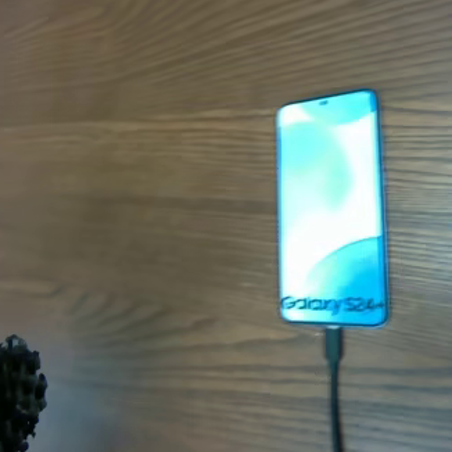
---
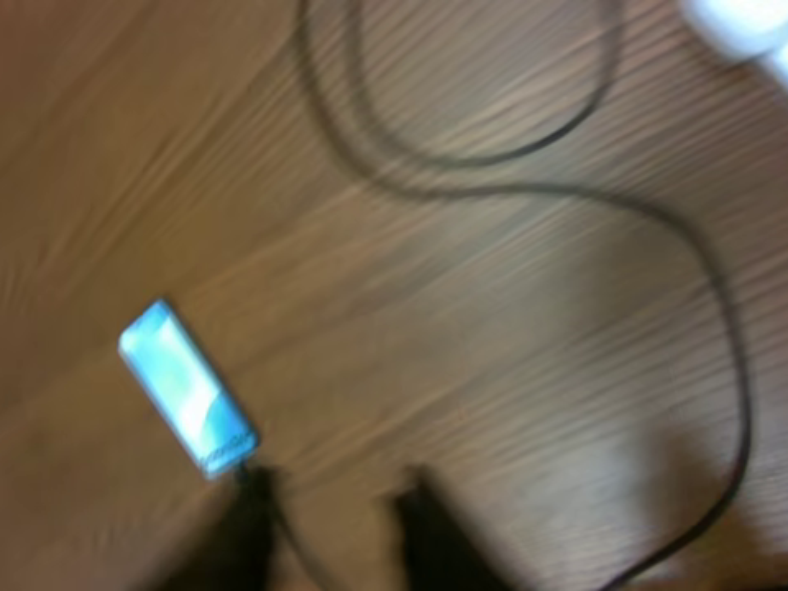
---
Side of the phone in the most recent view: left.
